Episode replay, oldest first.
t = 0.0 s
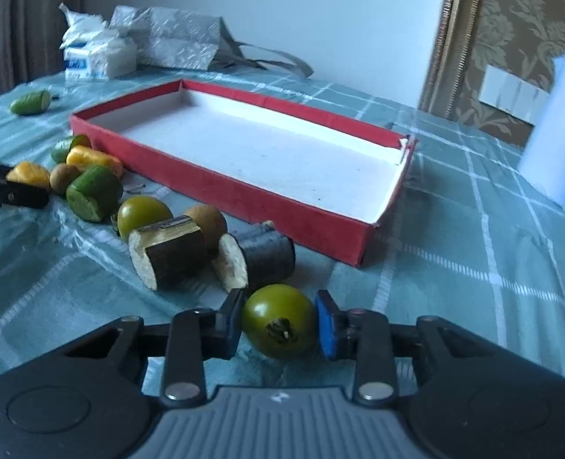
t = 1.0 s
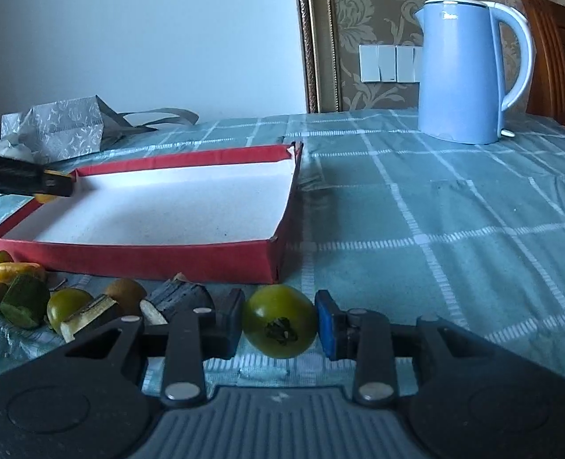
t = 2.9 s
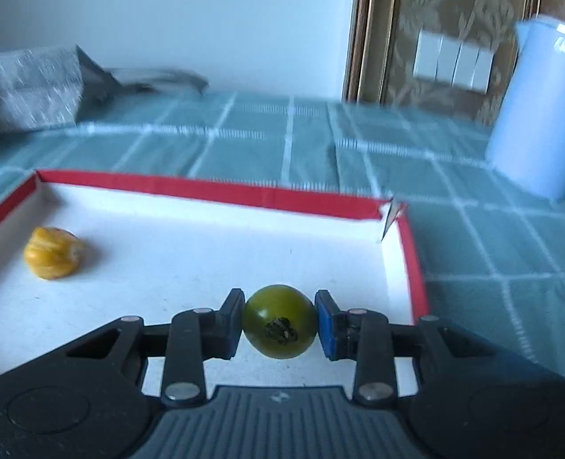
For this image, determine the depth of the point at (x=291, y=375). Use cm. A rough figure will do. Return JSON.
{"estimate_cm": 16}
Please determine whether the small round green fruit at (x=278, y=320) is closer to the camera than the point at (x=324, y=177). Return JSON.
{"estimate": true}
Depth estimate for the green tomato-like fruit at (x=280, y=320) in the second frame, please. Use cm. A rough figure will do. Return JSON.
{"estimate_cm": 12}
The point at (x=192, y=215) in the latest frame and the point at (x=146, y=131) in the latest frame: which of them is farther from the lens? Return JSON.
{"estimate": "point at (x=146, y=131) in the latest frame"}
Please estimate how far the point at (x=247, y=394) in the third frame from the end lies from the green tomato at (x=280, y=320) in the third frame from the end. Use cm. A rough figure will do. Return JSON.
{"estimate_cm": 6}
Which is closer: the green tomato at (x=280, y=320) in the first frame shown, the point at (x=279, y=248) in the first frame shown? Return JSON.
{"estimate": "green tomato at (x=280, y=320) in the first frame shown"}
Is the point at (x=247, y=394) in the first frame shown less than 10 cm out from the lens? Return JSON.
{"estimate": true}
